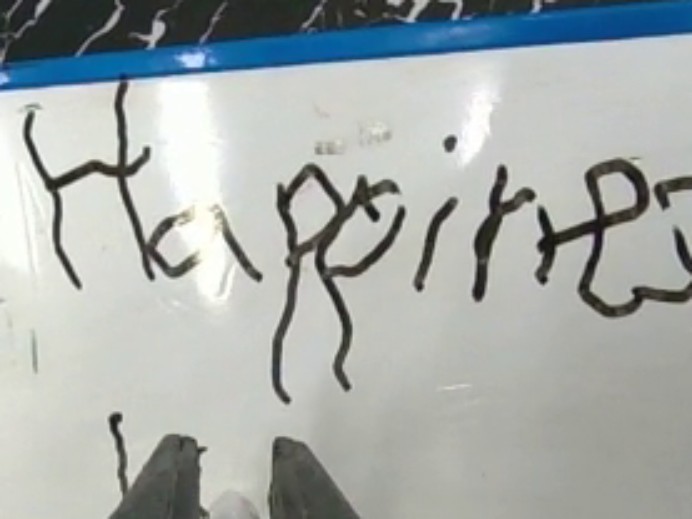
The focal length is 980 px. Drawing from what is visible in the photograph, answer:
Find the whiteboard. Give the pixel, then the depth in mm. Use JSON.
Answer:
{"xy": [643, 457], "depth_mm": 196}

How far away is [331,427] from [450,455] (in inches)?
1.05

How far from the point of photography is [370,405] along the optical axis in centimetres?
20.9

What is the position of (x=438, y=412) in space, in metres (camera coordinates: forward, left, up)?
(0.205, -0.019, -0.032)

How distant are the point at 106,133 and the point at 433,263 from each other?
7.6cm

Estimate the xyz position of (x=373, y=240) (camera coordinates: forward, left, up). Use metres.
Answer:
(0.202, -0.005, 0.004)

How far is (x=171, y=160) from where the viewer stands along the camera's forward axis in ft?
0.687

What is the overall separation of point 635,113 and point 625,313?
0.037 m

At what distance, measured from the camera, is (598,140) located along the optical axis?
187 millimetres

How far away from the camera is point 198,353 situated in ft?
0.716

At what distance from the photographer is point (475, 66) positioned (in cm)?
18.9

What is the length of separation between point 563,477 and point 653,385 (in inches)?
1.03

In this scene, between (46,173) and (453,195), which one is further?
(46,173)

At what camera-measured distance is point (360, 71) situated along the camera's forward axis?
195 millimetres

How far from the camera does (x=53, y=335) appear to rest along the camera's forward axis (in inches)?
8.95

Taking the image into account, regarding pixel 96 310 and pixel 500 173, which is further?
pixel 96 310

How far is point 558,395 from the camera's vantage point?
0.650 ft

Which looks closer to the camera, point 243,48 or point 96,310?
point 243,48
